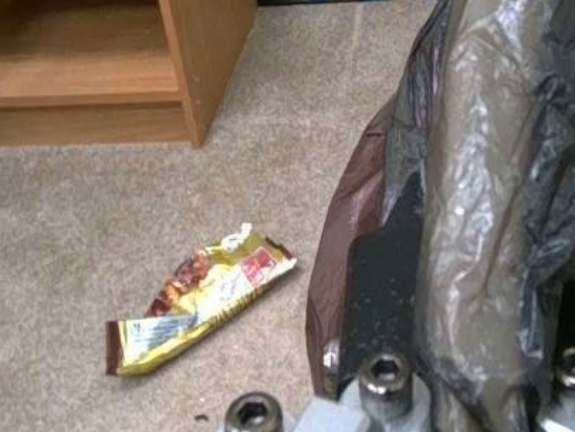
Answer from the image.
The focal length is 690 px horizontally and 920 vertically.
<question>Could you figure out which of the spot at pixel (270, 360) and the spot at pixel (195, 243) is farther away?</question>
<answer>The spot at pixel (195, 243)</answer>
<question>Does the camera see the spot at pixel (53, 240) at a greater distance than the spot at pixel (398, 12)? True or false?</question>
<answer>False</answer>
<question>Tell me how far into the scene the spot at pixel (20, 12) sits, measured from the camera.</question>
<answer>About 41 inches</answer>
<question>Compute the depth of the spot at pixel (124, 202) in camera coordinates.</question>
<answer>About 33 inches</answer>
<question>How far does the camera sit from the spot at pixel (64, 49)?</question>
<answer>About 38 inches</answer>
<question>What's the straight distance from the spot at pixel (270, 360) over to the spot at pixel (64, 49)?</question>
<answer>About 19 inches</answer>
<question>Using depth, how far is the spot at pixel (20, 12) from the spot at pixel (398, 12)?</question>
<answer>About 21 inches</answer>
